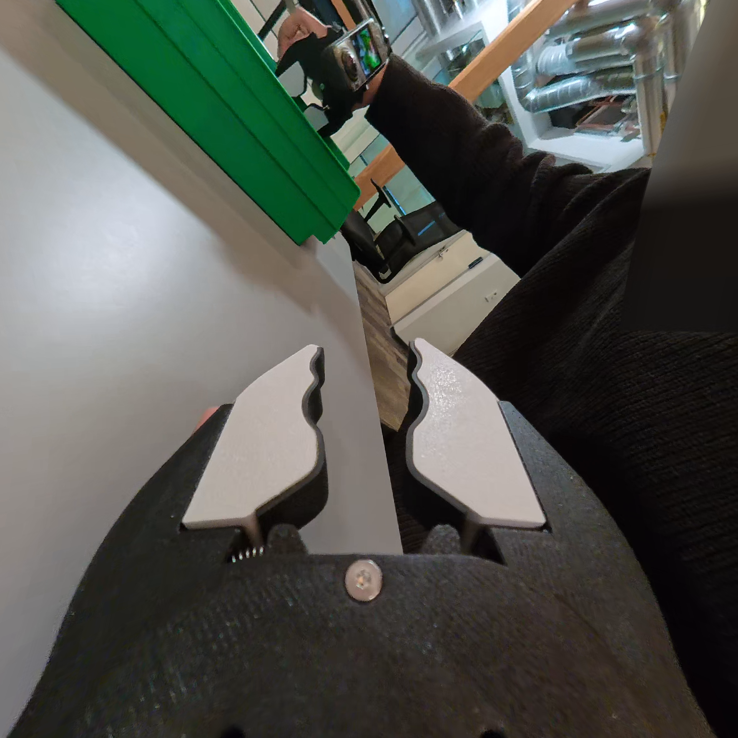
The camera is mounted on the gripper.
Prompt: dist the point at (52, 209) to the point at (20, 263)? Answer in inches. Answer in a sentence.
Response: The estimated distance from the point at (20, 263) to the point at (52, 209) is 1.7 in.

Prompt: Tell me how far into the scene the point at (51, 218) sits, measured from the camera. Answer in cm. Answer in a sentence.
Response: Measured from the camera, the point at (51, 218) is 14.2 cm away.

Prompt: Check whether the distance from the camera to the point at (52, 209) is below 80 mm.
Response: No

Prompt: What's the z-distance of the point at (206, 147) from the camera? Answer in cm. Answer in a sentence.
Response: The z-distance from the camera to the point at (206, 147) is 31.8 cm.

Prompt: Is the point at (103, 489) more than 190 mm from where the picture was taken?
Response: No

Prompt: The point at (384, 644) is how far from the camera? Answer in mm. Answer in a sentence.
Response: From the viewpoint of this photo, the point at (384, 644) is 43 mm away.

